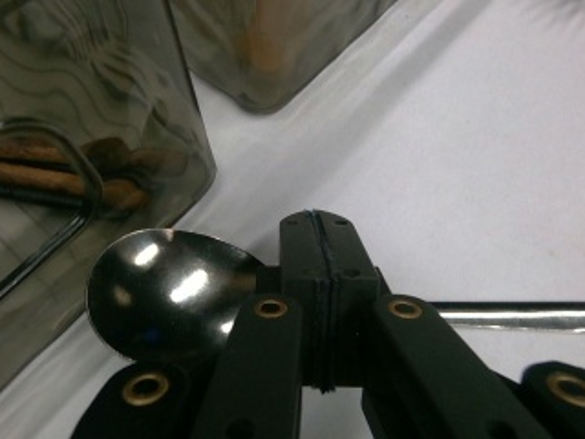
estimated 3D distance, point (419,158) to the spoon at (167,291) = 9 cm
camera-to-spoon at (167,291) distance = 9 cm
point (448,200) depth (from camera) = 12 cm
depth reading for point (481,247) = 12 cm
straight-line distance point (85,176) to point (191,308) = 4 cm
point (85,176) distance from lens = 8 cm
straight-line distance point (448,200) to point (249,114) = 7 cm
